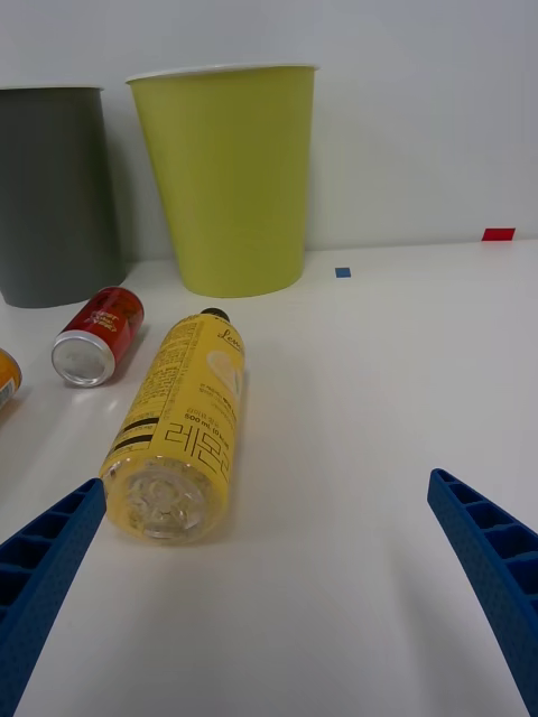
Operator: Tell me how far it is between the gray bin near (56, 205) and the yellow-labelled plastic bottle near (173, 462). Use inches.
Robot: 16.3 in.
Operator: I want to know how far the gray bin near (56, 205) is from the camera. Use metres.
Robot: 0.490 m.
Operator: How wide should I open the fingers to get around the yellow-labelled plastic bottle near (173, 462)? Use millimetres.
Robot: 59 mm.
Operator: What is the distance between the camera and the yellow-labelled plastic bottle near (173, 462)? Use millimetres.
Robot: 197 mm.
